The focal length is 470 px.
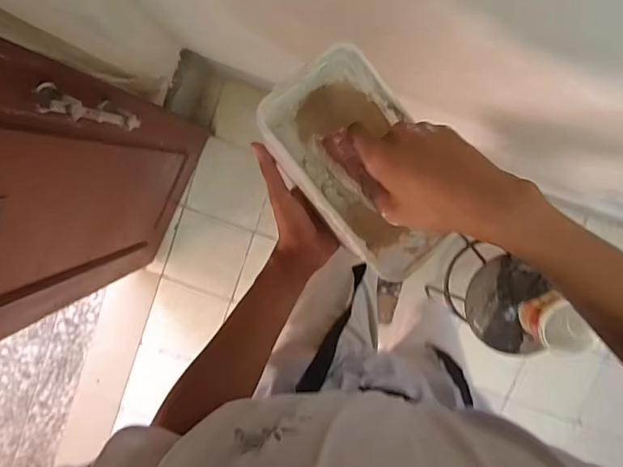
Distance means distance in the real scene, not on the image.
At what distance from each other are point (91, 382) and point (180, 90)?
1.263 m

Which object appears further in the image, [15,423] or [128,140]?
[15,423]

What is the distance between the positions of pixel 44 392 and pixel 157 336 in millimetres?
588

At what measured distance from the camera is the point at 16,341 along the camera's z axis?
6.427ft

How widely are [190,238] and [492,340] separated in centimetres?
118.4

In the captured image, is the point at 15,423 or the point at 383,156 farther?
the point at 15,423

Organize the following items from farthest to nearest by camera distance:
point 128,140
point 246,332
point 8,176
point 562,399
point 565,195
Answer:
point 562,399
point 565,195
point 128,140
point 8,176
point 246,332

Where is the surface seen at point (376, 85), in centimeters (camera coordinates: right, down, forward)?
(5.7, -13.0, 40.9)

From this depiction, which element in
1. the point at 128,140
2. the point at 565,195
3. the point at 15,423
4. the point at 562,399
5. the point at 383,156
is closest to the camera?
the point at 383,156

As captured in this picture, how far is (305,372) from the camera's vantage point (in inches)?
24.36

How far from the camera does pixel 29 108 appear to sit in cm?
75.7

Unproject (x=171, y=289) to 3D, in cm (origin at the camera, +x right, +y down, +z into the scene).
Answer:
(-57.1, 22.9, 190.7)

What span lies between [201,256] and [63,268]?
2.616 ft

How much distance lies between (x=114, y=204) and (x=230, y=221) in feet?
2.258

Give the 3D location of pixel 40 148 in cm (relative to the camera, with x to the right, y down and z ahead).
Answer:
(-49.3, -15.5, 85.1)

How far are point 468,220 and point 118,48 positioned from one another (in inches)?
41.92

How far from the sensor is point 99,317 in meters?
1.906

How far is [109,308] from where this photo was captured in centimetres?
188.7

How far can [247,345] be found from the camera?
19.63 inches

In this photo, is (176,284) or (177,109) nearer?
(177,109)

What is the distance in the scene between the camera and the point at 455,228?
1.170ft

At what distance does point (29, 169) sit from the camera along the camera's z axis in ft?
2.763

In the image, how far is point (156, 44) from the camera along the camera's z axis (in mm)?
1269
